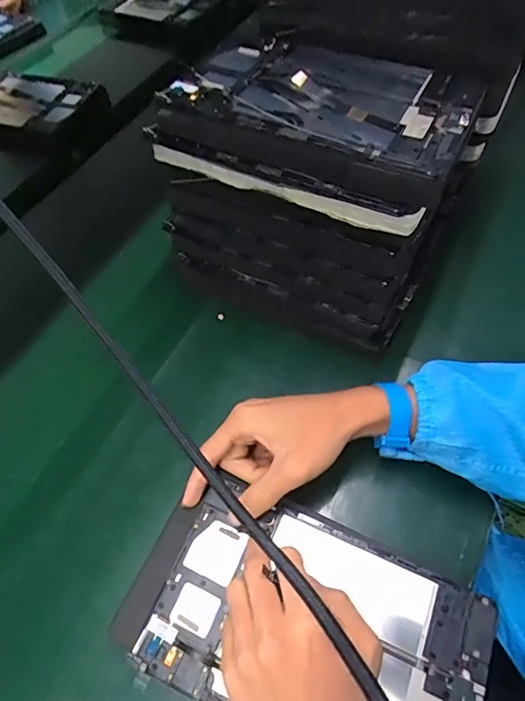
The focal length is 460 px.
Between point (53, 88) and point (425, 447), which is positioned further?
point (53, 88)

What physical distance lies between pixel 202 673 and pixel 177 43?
96.1 centimetres

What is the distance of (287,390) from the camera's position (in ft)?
1.656

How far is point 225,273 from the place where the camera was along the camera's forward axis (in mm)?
500

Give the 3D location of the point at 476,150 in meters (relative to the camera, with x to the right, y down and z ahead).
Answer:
(0.209, -0.195, 0.451)

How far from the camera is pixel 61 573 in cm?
39.0

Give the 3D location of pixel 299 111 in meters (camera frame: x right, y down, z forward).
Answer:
(0.029, -0.190, 0.367)

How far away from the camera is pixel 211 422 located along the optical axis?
471 mm

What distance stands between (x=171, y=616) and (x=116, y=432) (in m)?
0.181

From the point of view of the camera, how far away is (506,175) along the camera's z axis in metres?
0.655

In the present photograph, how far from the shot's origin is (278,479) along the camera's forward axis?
36.0cm

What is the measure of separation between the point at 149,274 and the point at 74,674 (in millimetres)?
394

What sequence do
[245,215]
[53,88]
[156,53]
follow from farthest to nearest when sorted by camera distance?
[156,53] → [53,88] → [245,215]

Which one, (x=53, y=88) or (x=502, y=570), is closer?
(x=502, y=570)

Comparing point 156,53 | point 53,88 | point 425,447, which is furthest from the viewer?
point 156,53

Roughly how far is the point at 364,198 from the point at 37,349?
0.460 metres

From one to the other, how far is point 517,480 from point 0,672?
0.443 m

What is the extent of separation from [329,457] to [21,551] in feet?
0.922

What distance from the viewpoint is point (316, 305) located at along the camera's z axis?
469 millimetres

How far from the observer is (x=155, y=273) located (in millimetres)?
547

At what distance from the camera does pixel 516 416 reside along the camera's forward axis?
0.373 m

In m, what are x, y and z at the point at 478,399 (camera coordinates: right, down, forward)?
(0.176, 0.040, 0.375)

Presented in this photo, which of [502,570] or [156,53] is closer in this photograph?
[502,570]
